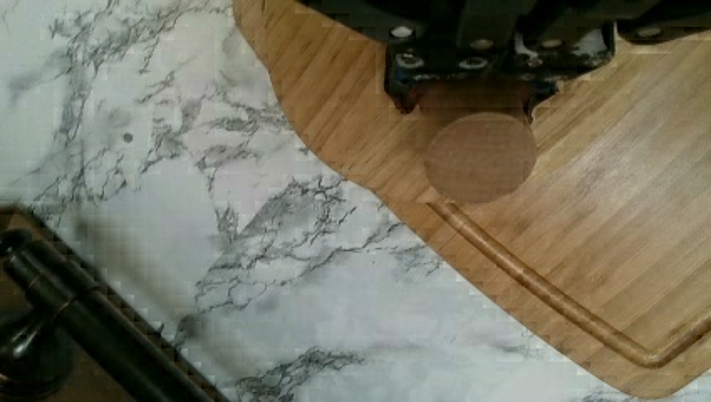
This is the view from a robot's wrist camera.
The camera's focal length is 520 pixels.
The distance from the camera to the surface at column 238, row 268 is 30.8 cm.
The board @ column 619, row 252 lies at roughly 24.3 cm from the camera.
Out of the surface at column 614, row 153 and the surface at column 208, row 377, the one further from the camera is the surface at column 208, row 377.
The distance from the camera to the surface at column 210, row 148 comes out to 29.7 cm.
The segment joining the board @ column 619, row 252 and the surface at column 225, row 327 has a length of 22.3 cm.
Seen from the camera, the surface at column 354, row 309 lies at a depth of 29.6 cm.
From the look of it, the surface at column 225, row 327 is 31.6 cm from the camera.
